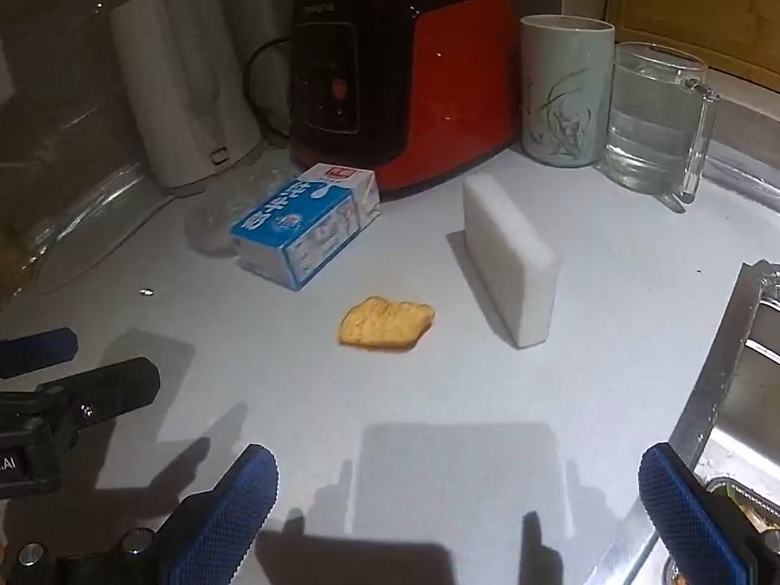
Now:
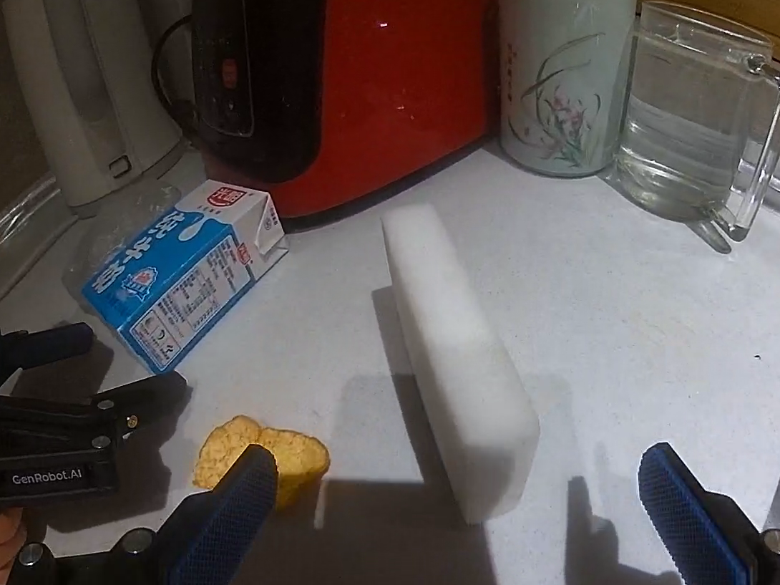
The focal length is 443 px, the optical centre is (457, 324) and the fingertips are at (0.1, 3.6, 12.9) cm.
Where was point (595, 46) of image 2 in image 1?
[586, 76]
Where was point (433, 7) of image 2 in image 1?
[476, 49]
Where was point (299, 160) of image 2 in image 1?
[392, 151]
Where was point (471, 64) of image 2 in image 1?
[501, 88]
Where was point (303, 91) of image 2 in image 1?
[397, 104]
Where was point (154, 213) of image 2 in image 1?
[270, 186]
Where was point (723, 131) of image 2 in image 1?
[674, 128]
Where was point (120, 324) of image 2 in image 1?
[280, 245]
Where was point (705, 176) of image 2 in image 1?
[665, 162]
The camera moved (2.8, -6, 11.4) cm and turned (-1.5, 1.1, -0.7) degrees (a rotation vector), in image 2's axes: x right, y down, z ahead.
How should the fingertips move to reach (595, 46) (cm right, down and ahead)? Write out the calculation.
In image 1: (586, 76)
Lens distortion: too large to triangulate
Depth ≈ 20.4 cm
Right of the camera ≈ 7.8 cm
Down from the camera ≈ -15.6 cm
Offset = (right, down, depth) - fingertips = (7.8, -15.6, 20.4) - (0.1, 3.6, 12.9) = (7.7, -19.2, 7.5) cm
Would the fingertips close on that exact spot? no
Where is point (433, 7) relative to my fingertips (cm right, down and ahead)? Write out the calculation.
In image 1: (476, 49)
Lens distortion: too large to triangulate
Depth ≈ 20.7 cm
Right of the camera ≈ -1.4 cm
Down from the camera ≈ -18.2 cm
Offset = (right, down, depth) - fingertips = (-1.4, -18.2, 20.7) - (0.1, 3.6, 12.9) = (-1.5, -21.8, 7.8) cm
Would the fingertips close on that exact spot? no
